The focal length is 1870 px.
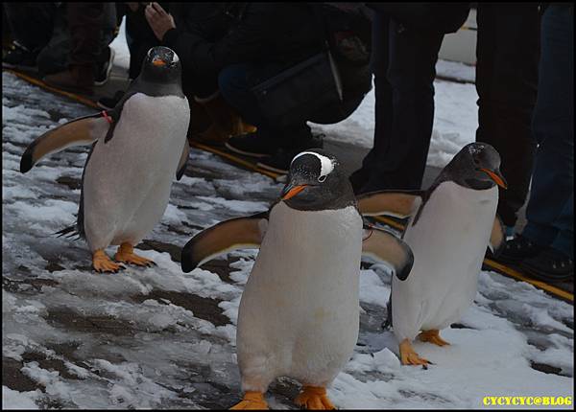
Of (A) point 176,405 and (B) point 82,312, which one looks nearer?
(A) point 176,405

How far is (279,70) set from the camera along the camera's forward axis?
9883 millimetres

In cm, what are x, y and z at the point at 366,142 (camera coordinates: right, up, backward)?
(54, 44, -1284)

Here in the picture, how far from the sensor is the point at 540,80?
292 inches

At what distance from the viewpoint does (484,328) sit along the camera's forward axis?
5992mm

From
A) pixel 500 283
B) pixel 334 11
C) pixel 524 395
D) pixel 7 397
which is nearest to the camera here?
pixel 7 397

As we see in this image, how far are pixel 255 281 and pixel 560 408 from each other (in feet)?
3.71

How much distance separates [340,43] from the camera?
946cm

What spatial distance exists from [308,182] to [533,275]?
3655 millimetres

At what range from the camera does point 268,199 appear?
864cm

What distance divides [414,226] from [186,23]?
18.4ft

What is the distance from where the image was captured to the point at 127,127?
5473mm

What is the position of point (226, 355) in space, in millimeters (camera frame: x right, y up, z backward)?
(-159, -386, -4793)

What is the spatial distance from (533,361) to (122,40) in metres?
17.7

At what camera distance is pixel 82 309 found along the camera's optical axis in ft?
16.7

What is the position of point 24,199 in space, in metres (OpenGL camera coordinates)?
(-0.99, 0.02, -7.01)

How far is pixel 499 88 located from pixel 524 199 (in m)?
0.61

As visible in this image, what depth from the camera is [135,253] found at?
20.7ft

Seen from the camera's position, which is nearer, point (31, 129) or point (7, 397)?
point (7, 397)

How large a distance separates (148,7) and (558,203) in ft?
7.93

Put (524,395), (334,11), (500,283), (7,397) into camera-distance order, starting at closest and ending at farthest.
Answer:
(7,397)
(524,395)
(500,283)
(334,11)

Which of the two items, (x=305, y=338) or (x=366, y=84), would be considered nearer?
(x=305, y=338)

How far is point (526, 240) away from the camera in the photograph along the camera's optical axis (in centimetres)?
760
